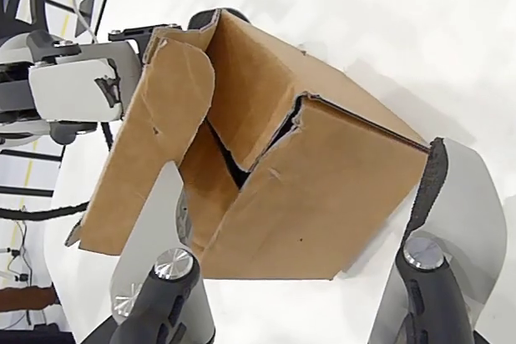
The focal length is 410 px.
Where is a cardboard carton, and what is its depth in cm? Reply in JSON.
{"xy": [293, 164], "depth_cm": 14.3}
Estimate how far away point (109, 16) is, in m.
0.50
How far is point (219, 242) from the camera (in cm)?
15.4
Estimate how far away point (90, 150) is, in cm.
47.6
